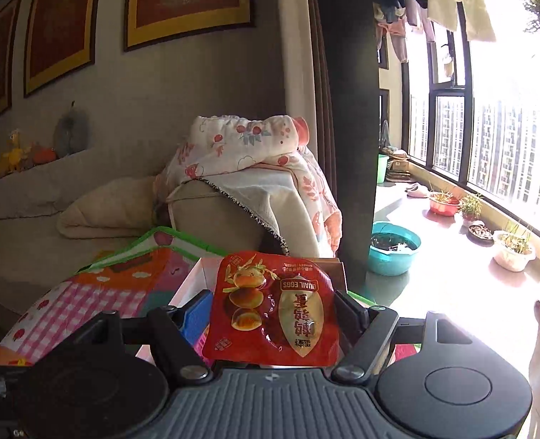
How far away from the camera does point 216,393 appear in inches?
1.88

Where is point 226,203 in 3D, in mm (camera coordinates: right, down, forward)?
(-79, -29, 474)

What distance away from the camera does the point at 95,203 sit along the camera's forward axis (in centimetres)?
72.0

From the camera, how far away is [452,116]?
215.4 centimetres

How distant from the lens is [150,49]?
106.8 centimetres

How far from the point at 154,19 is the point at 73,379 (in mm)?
1563

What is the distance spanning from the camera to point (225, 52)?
109.3 cm

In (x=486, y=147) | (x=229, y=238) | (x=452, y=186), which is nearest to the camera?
(x=229, y=238)

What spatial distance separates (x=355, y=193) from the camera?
1037 mm

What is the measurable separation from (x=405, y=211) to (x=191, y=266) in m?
2.08

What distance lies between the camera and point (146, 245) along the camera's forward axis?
509 mm

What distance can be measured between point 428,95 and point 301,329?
11.160 ft

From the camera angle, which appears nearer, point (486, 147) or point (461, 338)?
point (461, 338)

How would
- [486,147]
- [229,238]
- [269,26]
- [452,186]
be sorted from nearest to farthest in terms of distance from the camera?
[229,238]
[269,26]
[486,147]
[452,186]

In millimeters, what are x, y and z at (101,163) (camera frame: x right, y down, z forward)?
(-799, -273, 1060)

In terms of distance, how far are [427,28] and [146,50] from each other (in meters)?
2.27

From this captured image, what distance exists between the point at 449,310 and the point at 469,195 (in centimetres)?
144.7

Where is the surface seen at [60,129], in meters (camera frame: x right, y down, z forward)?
(-1.240, -0.552, 1.140)

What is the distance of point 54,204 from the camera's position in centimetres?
110.5

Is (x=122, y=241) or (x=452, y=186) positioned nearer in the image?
(x=122, y=241)

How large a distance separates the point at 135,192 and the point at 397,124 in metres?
3.53

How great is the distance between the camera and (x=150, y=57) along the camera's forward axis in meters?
1.08

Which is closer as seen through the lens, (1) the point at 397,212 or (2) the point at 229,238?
(2) the point at 229,238
